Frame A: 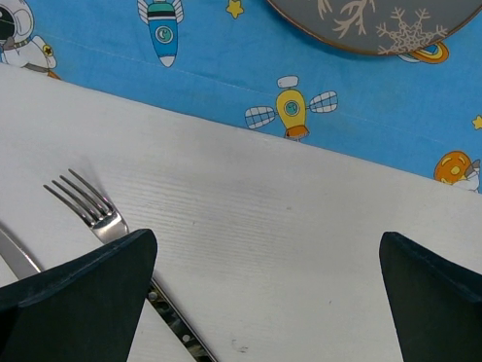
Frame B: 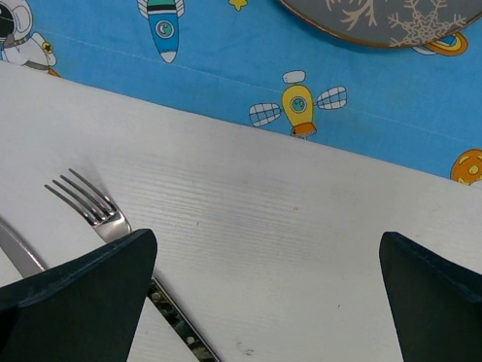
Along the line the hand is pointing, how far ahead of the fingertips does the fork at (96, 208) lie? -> 8.4 cm
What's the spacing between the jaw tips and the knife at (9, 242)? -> 23.2 cm
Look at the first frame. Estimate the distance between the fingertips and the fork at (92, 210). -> 18.7 cm
